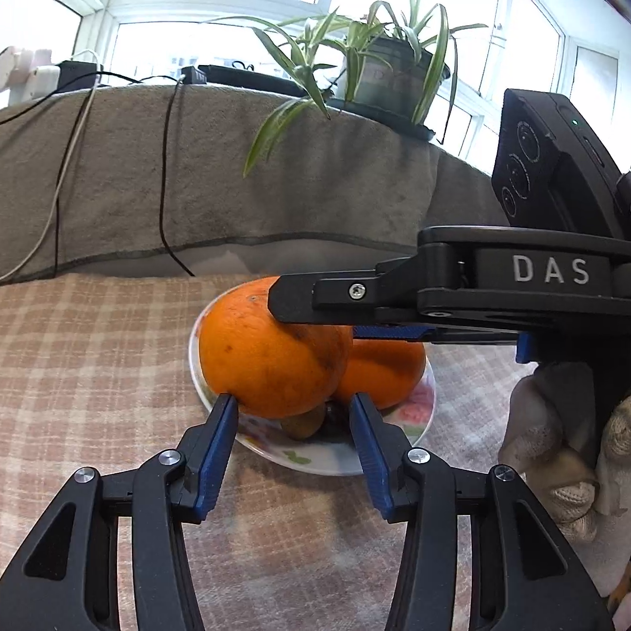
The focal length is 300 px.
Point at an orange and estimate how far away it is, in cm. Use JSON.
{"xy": [279, 371], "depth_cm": 11.3}
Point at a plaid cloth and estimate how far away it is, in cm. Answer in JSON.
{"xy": [107, 356], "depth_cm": 19.6}
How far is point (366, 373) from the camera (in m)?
0.17
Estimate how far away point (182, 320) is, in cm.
24.6
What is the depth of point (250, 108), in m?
0.23
